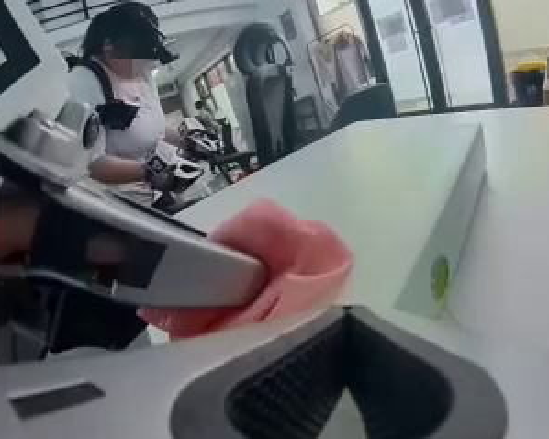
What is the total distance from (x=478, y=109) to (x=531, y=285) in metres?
3.224

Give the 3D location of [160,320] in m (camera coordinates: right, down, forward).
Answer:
(-0.055, 0.049, 0.134)

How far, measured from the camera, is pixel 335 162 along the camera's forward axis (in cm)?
50.2

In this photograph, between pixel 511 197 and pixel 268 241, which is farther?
pixel 511 197

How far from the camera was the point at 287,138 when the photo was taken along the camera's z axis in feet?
3.549

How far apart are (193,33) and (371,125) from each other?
13.813ft

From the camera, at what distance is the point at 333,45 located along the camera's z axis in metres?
2.842

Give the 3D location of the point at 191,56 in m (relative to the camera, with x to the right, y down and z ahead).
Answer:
(-1.780, -3.124, 4.970)

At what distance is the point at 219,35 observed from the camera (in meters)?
4.396

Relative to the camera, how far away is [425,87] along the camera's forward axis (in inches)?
105.19

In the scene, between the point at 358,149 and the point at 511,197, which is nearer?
the point at 511,197

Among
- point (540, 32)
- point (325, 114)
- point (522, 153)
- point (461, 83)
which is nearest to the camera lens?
point (522, 153)

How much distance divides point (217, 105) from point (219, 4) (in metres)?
2.010

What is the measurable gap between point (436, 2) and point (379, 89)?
2.176 m

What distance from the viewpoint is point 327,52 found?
10.214 ft

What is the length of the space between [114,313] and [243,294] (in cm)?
6.5

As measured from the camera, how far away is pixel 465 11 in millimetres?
1827

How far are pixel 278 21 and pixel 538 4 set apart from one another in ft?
11.247

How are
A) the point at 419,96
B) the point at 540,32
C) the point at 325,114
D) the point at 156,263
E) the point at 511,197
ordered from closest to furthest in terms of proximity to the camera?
1. the point at 156,263
2. the point at 511,197
3. the point at 540,32
4. the point at 419,96
5. the point at 325,114

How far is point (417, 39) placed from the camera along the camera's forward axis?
2400 millimetres

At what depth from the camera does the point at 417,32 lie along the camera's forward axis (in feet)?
7.721

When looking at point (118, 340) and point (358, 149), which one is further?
point (358, 149)

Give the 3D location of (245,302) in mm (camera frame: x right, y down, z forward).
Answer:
(-15, 41, 142)
